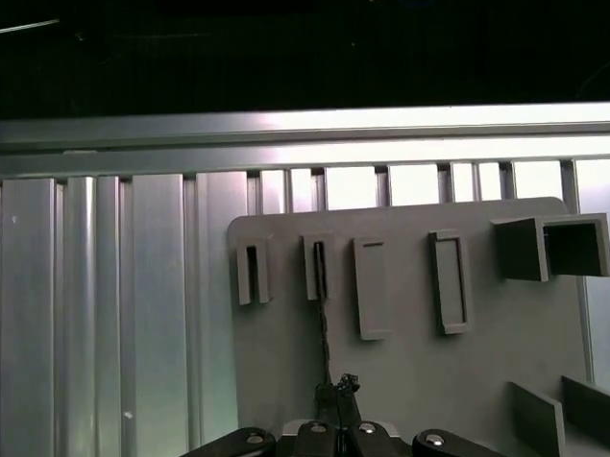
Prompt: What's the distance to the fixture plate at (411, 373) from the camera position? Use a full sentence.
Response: From where the picture was taken, the fixture plate at (411, 373) is about 22.4 cm away.

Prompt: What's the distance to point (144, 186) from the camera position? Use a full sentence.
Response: From where the picture was taken, point (144, 186) is about 23.3 cm away.

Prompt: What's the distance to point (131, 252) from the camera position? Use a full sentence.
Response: From where the picture was taken, point (131, 252) is about 23.0 cm away.

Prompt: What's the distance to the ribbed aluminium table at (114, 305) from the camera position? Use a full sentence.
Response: From where the picture was taken, the ribbed aluminium table at (114, 305) is about 22.7 cm away.

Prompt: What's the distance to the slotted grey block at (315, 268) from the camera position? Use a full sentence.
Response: From where the picture was taken, the slotted grey block at (315, 268) is about 20.5 cm away.

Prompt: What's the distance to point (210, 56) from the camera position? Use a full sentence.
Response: From where the picture was taken, point (210, 56) is about 99.5 cm away.

